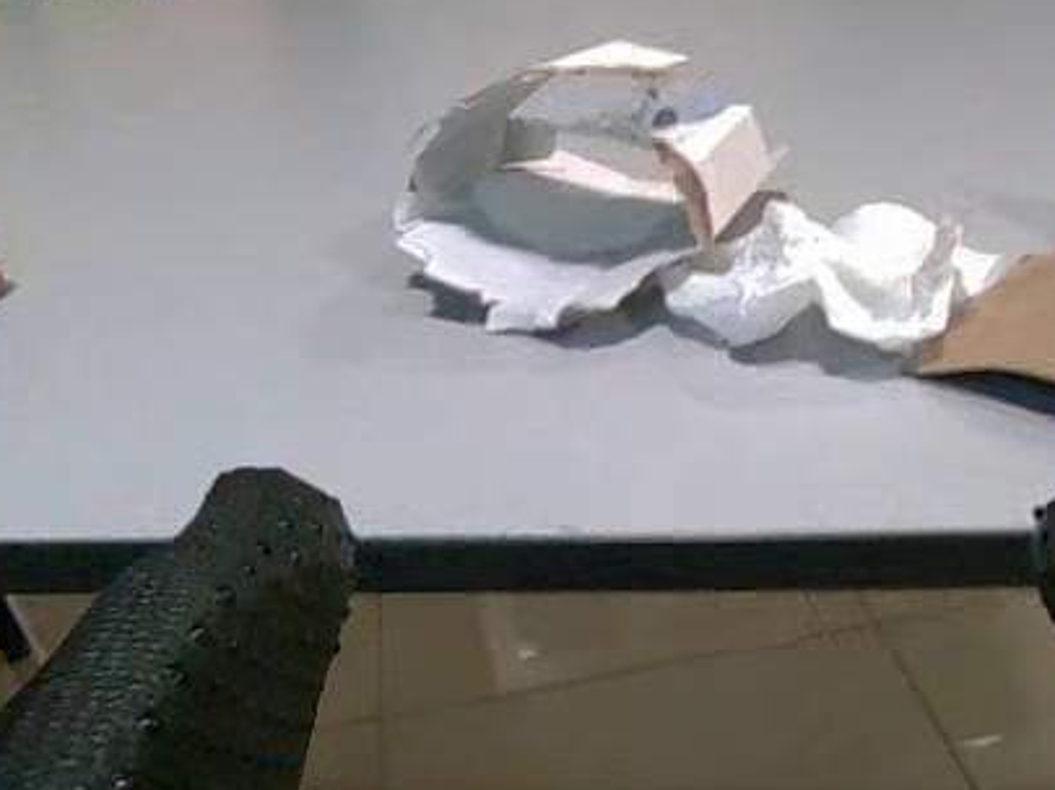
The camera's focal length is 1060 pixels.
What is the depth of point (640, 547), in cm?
22.5
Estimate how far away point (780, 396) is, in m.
0.26
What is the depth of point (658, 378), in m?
0.27
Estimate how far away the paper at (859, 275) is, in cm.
29.3
